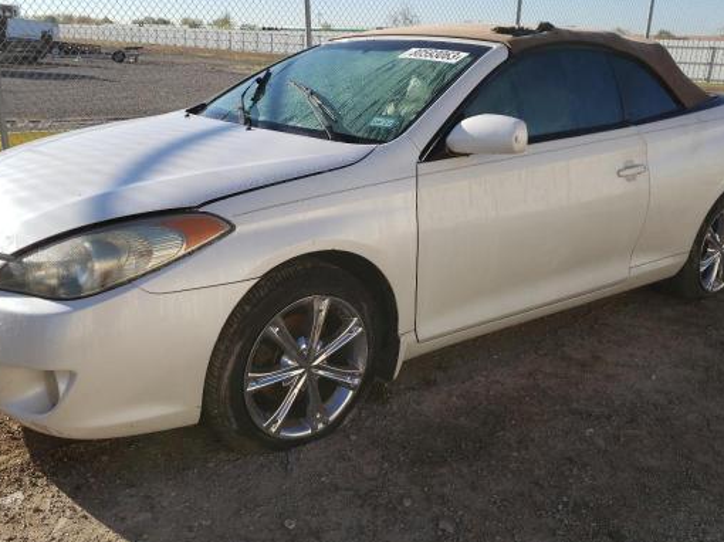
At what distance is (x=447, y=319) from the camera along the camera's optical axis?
10.2 ft

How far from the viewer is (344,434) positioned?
296cm

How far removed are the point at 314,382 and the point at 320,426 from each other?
0.62 feet

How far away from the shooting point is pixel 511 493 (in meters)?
2.65

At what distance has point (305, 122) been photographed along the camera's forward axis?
322 centimetres

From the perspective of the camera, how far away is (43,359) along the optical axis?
2198 millimetres

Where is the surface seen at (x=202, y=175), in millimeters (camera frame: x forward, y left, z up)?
(2586, 575, 345)

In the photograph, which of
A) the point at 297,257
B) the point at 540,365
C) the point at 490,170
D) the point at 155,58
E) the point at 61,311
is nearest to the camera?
the point at 61,311

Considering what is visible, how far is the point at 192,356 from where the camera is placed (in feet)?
7.88

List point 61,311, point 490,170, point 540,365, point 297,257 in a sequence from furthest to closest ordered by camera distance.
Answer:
point 540,365 > point 490,170 > point 297,257 > point 61,311

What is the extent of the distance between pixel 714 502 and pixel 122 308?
2.16 meters

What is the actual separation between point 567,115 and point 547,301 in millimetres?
893

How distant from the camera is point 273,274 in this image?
2.55 m

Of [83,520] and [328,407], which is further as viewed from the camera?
[328,407]

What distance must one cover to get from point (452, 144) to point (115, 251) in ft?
4.49

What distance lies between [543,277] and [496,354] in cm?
54

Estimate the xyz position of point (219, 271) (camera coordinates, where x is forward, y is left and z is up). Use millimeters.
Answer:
(2370, 468, -2)

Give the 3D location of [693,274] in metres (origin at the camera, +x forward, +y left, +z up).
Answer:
(4.40, -1.98, -0.02)

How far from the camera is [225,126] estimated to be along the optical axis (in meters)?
3.34

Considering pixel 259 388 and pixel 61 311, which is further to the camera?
pixel 259 388

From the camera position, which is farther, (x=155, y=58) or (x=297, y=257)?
(x=155, y=58)

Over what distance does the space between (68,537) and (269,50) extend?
19.2 m

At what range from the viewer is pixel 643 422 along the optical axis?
317 cm
